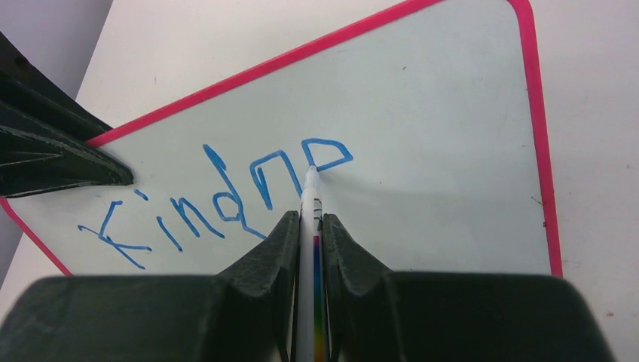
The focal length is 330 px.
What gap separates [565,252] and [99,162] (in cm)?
35.8

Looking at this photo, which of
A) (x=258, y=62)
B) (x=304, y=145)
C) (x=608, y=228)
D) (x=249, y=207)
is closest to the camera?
(x=304, y=145)

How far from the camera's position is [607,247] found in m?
0.264

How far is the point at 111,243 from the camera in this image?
0.780 ft

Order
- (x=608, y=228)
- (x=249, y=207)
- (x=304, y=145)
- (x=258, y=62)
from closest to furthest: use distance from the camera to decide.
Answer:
(x=304, y=145) → (x=249, y=207) → (x=608, y=228) → (x=258, y=62)

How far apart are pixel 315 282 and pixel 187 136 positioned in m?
0.125

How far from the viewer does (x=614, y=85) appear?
290 mm

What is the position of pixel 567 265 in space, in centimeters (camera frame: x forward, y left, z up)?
(27.1, -21.0, -7.1)

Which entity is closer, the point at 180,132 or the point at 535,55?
the point at 535,55

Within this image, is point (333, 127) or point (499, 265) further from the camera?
point (499, 265)

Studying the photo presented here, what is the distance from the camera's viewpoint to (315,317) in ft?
0.313

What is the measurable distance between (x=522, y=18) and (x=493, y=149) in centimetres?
5.9

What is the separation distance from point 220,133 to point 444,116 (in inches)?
4.66

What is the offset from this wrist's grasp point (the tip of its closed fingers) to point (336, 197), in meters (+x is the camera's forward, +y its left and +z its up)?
(0.041, -0.014, 0.008)

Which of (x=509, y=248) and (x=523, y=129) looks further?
(x=509, y=248)

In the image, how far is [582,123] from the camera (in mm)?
292

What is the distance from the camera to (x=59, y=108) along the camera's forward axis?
193mm

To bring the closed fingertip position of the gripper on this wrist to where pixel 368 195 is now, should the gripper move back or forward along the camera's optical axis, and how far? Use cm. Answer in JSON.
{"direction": "forward", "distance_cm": 3.7}

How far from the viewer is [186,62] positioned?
0.508 metres

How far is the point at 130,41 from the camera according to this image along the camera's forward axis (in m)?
0.578

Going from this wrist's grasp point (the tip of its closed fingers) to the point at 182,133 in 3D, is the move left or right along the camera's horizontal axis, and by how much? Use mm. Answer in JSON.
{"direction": "left", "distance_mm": 74}

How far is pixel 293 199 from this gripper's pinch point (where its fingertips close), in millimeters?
49

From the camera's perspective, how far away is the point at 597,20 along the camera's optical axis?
1.012ft

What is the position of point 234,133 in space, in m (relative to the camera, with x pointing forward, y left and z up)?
(0.181, 0.046, 0.026)

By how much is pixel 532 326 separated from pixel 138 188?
8.93 inches

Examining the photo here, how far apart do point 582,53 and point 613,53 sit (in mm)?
23

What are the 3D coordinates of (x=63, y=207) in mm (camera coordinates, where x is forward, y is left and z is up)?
(229, 180, -19)
